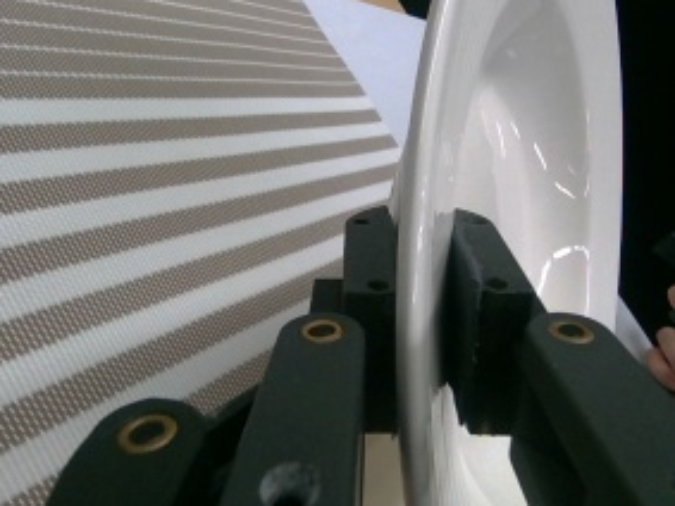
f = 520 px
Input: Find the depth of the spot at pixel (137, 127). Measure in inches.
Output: The depth is 8.8 in.
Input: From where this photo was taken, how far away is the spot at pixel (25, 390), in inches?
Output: Looks like 5.9 in.
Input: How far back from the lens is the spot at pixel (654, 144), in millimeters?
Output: Estimated at 1066 mm.
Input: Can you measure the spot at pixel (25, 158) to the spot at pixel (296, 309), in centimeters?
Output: 11.8 cm
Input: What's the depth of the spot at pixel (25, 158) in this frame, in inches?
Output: 7.2 in, roughly.
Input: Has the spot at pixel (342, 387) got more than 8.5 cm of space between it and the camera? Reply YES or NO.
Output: NO
